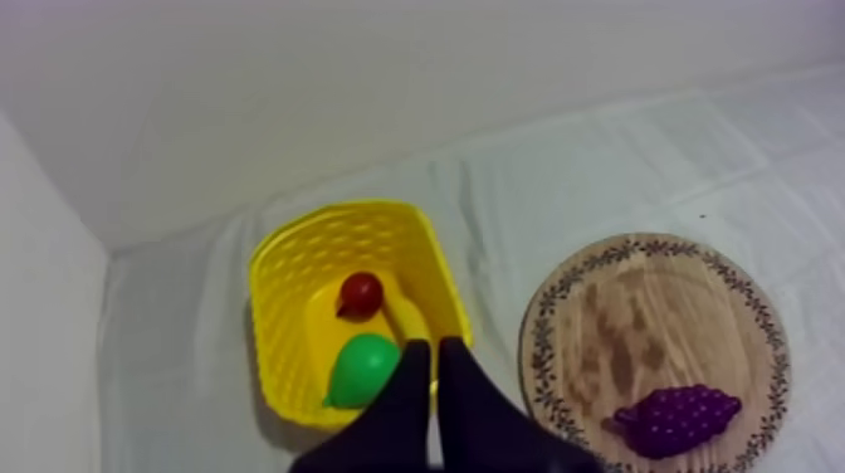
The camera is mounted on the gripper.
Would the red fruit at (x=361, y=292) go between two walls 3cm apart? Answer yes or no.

no

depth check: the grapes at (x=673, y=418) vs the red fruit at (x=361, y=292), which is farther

red fruit

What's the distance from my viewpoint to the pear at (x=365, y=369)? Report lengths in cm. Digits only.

44.8

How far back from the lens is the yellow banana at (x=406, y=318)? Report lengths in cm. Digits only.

53.1

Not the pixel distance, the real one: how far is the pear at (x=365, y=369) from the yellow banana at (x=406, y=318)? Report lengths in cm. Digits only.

9.7

